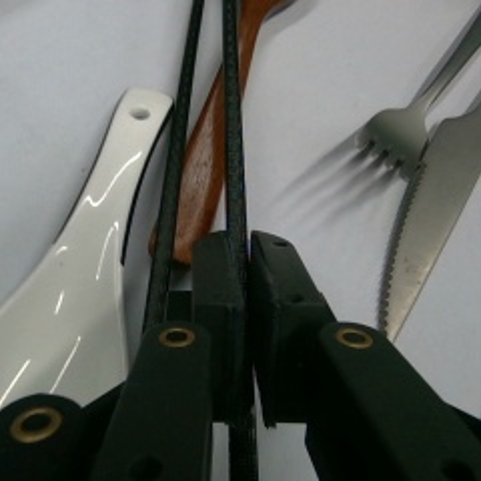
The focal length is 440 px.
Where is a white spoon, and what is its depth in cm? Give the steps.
Pixel: (77, 261)
Endpoints: (22, 284), (127, 354)
Apparent size = sqrt((127 - 22)^2 + (354 - 284)^2) = 126 px
Actual size: about 2.7 cm
Depth = focal length * actual size / apparent size = 440 * 2.7 / 126 = 9.4 cm
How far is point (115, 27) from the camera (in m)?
0.17
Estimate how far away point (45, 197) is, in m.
0.13
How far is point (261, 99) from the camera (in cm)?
16.1
